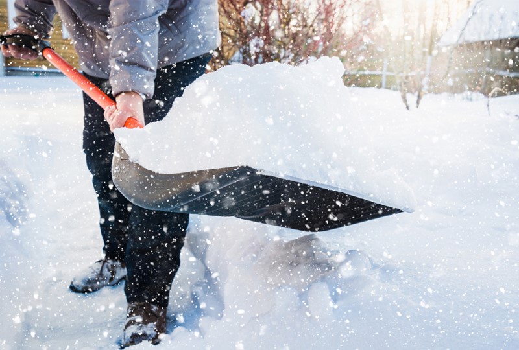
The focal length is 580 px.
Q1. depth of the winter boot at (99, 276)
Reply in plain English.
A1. The winter boot at (99, 276) has a depth from the camera of 2.19 m.

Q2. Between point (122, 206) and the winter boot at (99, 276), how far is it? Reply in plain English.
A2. The distance of the winter boot at (99, 276) from point (122, 206) is about 0.28 m.

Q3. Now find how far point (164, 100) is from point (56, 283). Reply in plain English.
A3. The distance separating point (56, 283) and point (164, 100) is roughly 0.85 m.

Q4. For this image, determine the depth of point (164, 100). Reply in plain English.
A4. The z-distance from the camera to point (164, 100) is 1.90 m.

